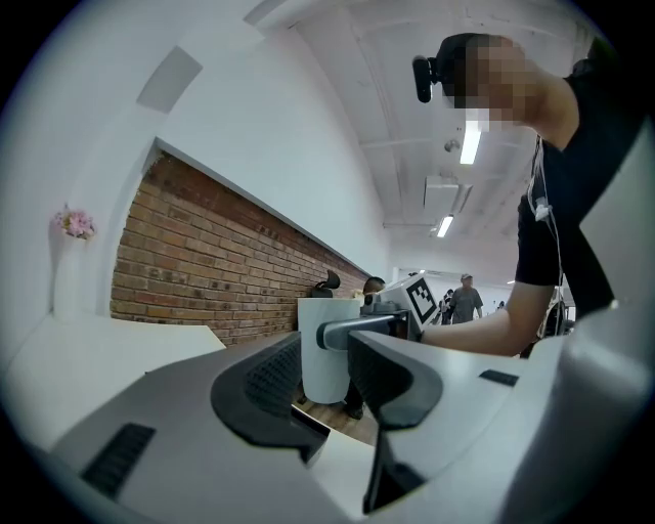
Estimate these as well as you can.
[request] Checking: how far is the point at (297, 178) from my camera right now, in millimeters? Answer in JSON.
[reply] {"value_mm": 975}
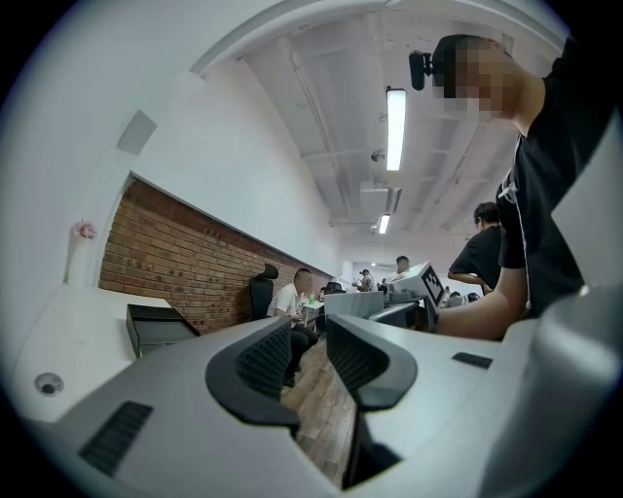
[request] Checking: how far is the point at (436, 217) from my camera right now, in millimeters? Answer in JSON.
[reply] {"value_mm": 3581}
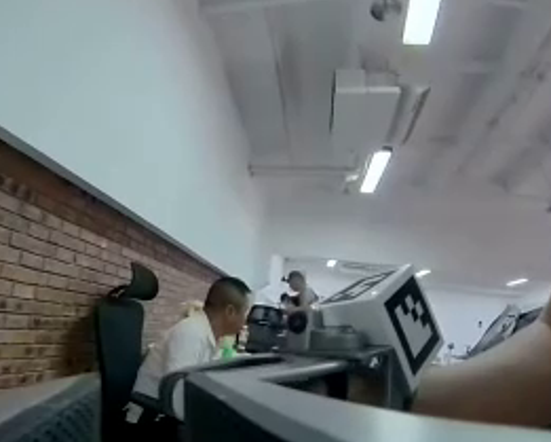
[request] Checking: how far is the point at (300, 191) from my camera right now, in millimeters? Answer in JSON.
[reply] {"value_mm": 5342}
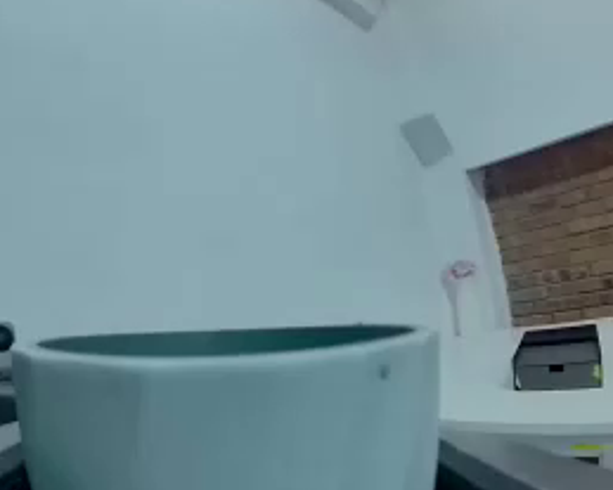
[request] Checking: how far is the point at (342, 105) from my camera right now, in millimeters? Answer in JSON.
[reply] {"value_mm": 1071}
